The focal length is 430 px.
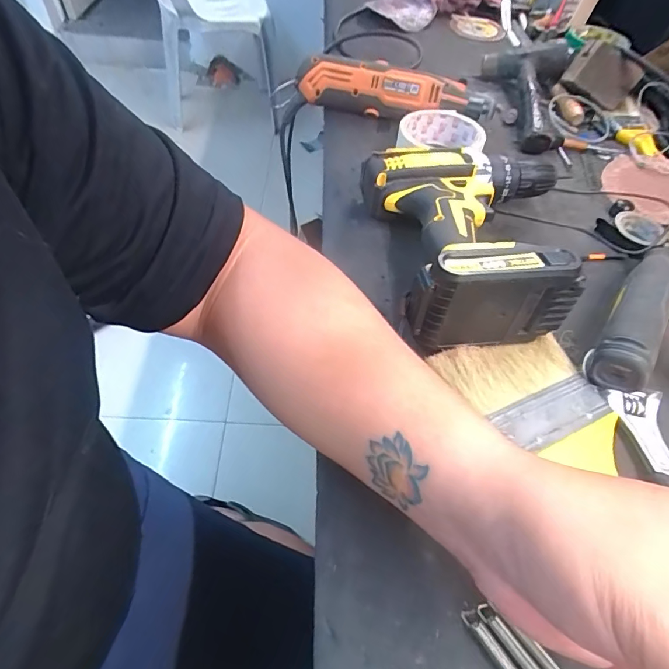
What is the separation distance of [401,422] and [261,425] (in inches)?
36.24

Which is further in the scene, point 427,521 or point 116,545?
point 116,545

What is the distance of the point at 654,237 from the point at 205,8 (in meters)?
1.804

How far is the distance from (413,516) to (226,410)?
0.938 meters

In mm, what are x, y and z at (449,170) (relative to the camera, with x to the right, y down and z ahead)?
(105, -149, 387)

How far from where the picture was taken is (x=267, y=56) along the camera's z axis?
1.673m

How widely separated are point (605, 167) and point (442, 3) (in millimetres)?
459

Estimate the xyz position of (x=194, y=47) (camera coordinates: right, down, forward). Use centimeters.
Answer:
(-65.2, -133.7, 198.1)

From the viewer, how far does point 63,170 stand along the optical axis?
21.0cm

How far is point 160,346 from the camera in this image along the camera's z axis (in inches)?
43.73

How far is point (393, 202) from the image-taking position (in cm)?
38.6

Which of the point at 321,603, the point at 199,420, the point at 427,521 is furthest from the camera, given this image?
the point at 199,420

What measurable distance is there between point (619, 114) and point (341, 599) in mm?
661

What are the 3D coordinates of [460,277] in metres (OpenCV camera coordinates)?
(0.079, -0.036, 0.266)

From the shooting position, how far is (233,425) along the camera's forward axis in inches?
42.77

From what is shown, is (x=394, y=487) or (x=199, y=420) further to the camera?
(x=199, y=420)

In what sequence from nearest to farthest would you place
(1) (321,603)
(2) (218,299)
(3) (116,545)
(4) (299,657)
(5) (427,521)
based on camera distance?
(5) (427,521), (1) (321,603), (2) (218,299), (3) (116,545), (4) (299,657)

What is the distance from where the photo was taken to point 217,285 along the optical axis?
0.292m

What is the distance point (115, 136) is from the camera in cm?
23.8

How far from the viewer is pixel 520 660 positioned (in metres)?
0.221

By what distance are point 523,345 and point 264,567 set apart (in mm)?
406

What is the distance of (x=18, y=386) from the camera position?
0.204m

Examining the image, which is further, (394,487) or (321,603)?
(321,603)
